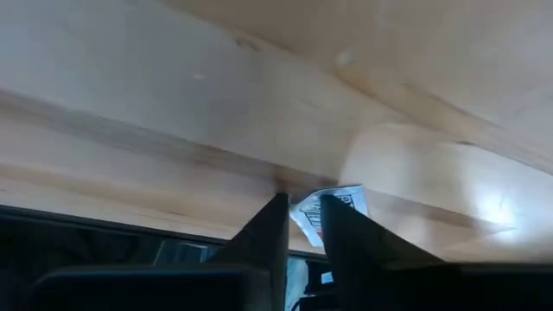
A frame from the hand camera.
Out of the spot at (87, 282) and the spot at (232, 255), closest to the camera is the spot at (87, 282).
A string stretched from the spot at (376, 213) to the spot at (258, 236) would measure 0.057 m.
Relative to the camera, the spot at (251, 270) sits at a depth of 0.038 m.
